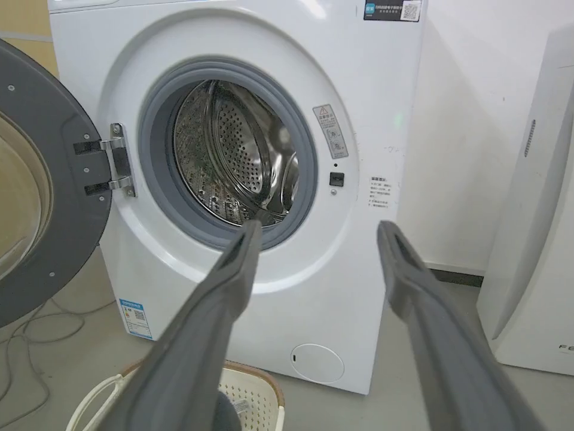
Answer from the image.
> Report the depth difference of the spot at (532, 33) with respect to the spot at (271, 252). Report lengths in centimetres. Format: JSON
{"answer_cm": 10.2}
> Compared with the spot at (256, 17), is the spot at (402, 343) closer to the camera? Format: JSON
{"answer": false}
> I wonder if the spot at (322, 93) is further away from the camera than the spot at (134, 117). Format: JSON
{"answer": false}
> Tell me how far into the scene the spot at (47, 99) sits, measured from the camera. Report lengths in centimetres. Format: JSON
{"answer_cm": 45.7}
